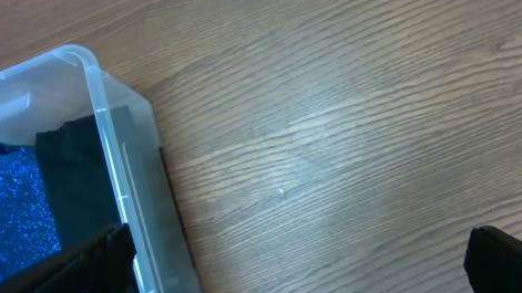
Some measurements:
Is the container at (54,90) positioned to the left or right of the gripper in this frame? left
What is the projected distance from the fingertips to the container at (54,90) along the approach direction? 28.1 cm
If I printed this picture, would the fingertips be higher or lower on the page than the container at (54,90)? lower
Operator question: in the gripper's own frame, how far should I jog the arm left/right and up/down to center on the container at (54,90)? left 26.2 cm and down 6.5 cm
